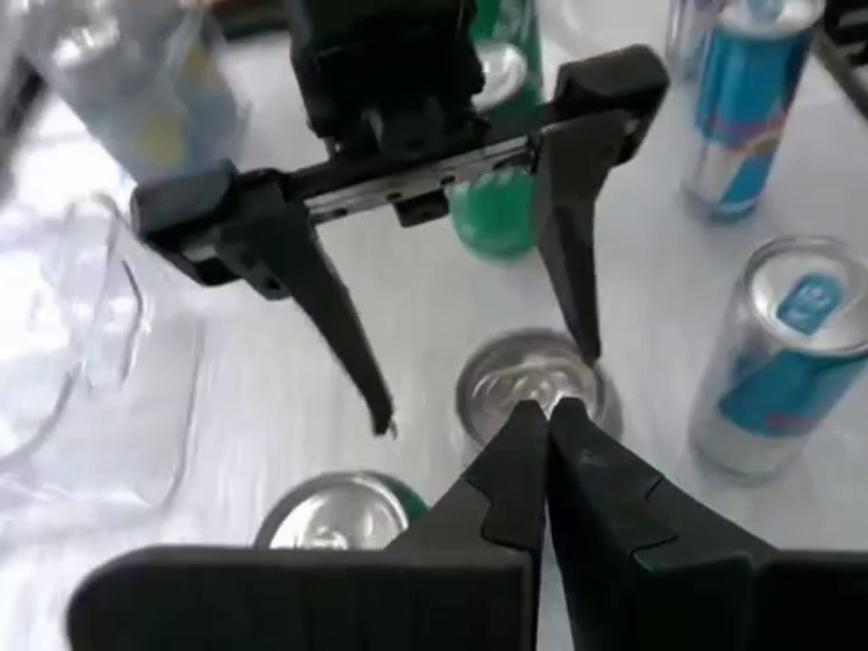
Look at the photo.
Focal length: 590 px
Relative to where the silver can at (807, 326) is in the frame, is the green can at (494, 199) up or down?
up
Going by the photo, to move the green can at (494, 199) to where the silver can at (807, 326) is, would you go right or left?
right
the spot where the green can at (494, 199) is: what camera-relative move (left/right, up/down, forward/back) gets the silver-and-blue can at (764, 29) there? Round it.
left 0.13 m / down 0.07 m / forward 0.06 m
which direction in depth does the green can at (494, 199) travel to get to the silver can at (807, 326): farther from the camera or closer to it?
closer
Is the silver can at (807, 326) narrow enough to fit between the fingers when they open to 0.03 m?
no
